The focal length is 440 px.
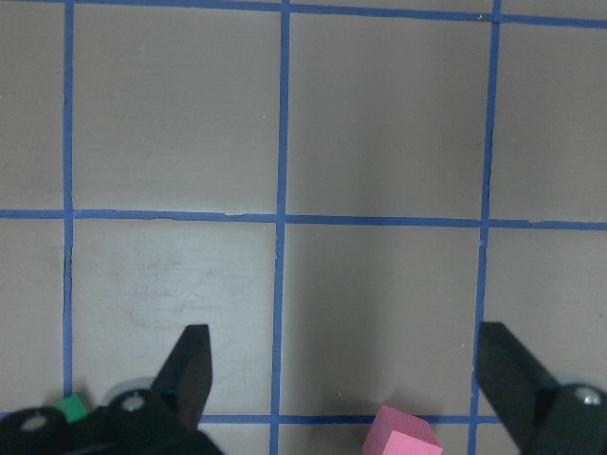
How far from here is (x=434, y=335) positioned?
524 millimetres

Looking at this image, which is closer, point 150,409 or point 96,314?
point 150,409

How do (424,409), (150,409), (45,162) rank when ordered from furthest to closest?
1. (424,409)
2. (45,162)
3. (150,409)

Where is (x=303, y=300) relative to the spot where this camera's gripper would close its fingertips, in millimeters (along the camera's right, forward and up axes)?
(-21, 356, -49)

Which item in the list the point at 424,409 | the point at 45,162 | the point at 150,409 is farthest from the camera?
the point at 424,409

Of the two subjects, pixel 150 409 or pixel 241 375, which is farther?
pixel 241 375

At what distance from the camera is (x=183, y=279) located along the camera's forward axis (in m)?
0.508

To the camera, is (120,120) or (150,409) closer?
(150,409)

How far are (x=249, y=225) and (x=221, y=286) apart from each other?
0.078 metres

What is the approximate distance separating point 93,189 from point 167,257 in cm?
11.2

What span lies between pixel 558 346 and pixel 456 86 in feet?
1.092

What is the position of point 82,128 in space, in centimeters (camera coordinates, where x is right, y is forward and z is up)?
(-25.4, 49.3, 10.9)

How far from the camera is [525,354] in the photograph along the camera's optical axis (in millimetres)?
120

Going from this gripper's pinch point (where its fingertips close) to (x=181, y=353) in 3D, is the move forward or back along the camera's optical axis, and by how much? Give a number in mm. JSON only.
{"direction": "back", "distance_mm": 36}

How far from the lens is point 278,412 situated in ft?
1.711

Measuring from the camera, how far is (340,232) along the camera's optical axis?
513 mm

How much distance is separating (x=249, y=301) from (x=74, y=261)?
0.203m

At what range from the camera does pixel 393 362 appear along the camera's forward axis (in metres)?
0.524

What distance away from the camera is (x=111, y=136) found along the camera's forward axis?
495mm

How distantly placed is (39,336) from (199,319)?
183 mm

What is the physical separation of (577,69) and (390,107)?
0.225 metres

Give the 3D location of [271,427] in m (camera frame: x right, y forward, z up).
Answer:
(-0.047, 0.522, -0.239)

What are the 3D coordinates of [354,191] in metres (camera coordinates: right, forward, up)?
(0.049, 0.511, 0.040)

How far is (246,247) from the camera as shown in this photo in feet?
1.670

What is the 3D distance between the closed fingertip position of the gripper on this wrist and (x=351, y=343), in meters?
0.377

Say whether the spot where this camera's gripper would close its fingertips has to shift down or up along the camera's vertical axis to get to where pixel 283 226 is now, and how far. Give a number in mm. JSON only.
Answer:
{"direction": "up", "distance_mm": 38}

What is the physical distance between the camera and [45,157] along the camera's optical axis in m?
0.493
